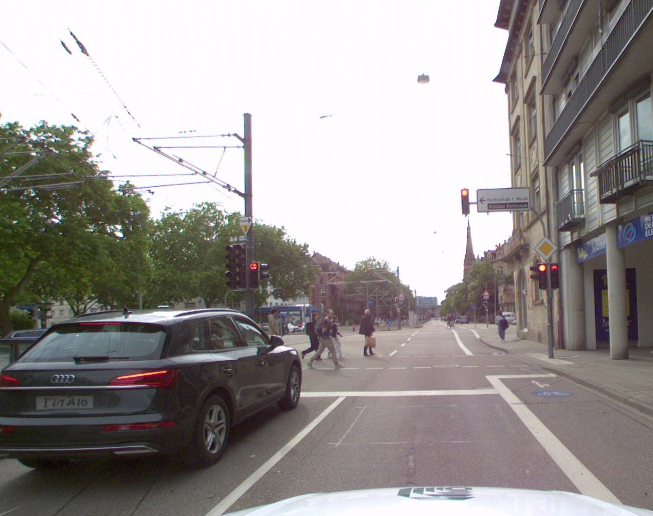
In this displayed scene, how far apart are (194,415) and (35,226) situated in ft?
121

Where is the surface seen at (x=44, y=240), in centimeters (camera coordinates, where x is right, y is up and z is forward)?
(-1897, 83, 3765)

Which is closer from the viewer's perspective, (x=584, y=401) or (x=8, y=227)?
(x=584, y=401)

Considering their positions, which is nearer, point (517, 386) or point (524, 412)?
point (524, 412)

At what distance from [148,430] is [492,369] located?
927 centimetres

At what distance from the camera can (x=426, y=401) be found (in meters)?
7.52

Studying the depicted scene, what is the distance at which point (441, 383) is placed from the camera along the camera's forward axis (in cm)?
940

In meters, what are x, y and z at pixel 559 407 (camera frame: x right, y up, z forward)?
(3.61, -2.27, 6.31)

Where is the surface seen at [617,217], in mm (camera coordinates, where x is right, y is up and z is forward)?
(7902, 1166, 11249)

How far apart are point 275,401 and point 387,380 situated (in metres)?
4.10

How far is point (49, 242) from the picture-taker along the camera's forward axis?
37.3m

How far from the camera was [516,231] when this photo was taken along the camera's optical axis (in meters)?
21.6

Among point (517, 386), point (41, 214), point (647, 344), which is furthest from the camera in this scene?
point (41, 214)

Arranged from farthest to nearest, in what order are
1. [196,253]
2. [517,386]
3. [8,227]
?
[196,253] > [8,227] > [517,386]

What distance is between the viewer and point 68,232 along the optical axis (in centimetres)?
3782

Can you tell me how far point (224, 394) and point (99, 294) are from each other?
306 feet

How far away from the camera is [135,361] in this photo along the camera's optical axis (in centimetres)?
454

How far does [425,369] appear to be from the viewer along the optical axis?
472 inches

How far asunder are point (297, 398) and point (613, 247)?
997cm

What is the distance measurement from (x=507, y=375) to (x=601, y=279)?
8.17 metres

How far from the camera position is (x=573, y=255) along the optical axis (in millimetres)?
15473

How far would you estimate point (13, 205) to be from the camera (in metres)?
35.0

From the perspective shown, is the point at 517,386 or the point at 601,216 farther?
the point at 601,216
